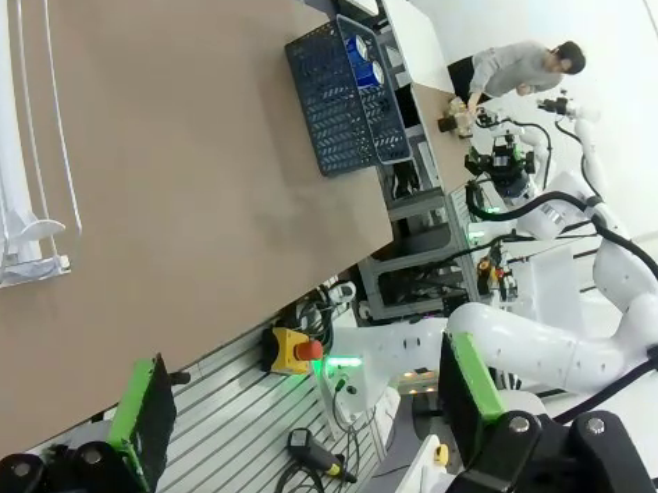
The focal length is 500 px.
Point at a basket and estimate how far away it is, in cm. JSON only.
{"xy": [356, 127], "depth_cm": 91.8}
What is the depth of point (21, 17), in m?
0.461
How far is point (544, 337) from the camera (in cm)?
81.3
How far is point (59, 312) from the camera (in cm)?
44.3
